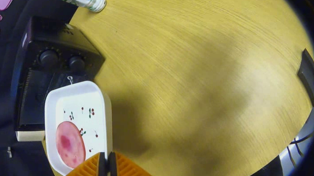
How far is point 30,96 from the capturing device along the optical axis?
237 millimetres

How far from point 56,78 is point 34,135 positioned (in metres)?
0.472

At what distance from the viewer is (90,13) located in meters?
0.409

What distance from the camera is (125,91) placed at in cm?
30.3

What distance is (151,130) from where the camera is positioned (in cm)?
26.4

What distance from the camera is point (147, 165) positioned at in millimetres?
257

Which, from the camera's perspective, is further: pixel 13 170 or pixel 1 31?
pixel 13 170

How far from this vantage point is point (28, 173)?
1.648ft

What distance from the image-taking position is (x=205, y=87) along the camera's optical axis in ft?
0.740

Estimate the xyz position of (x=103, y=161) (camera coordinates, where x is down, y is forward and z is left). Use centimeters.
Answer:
(7.8, 11.1, 4.4)

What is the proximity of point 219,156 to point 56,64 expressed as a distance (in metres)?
0.357

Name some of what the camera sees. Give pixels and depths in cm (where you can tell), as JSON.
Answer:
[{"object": "toaster oven", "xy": [52, 58], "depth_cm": 21.3}, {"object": "wooden table", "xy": [199, 62], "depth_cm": 23.3}, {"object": "white tray", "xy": [78, 107]}]

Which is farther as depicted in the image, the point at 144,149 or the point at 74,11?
the point at 74,11

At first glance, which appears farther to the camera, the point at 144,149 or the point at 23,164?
the point at 23,164

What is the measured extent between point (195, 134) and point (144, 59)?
18.6 cm

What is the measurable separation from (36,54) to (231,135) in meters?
0.365

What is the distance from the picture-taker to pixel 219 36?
21.5cm

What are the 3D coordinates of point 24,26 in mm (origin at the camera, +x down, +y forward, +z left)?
(-362, 412, 580)
